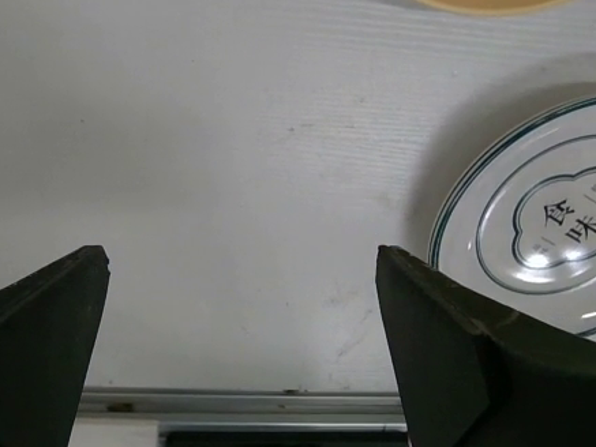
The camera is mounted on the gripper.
From this vantage point, how far off is the spot at pixel (486,48)? (Unit: m) Leave out the unit.

0.275

i need the depth for the spot at pixel (463,315)
(Unit: m) Leave out the unit.

0.094

Determine whether the spot at pixel (96,405) or the spot at pixel (469,164) is closer to the camera.

spot at pixel (469,164)

I'd like the distance from the camera to the spot at pixel (23,389). (Unit: m) Leave out the unit.

0.096

So how far away from us is the spot at pixel (539,124) in this picture? (Unit: m) Leave out the unit.

0.299

Give the depth of the spot at pixel (430,340) relative to the camera. (Unit: m) Leave out the unit.

0.106

